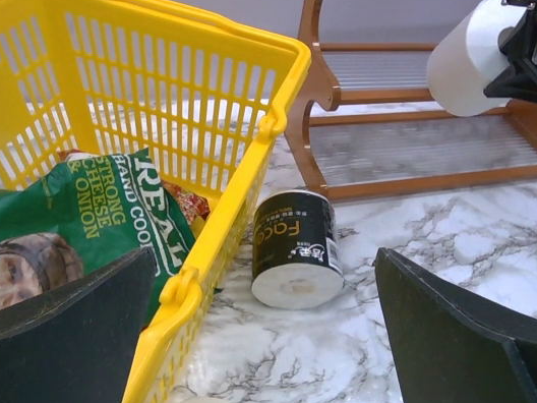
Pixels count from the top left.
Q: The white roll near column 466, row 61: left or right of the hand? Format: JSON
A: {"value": "right"}
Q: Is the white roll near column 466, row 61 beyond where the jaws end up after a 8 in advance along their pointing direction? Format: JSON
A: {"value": true}
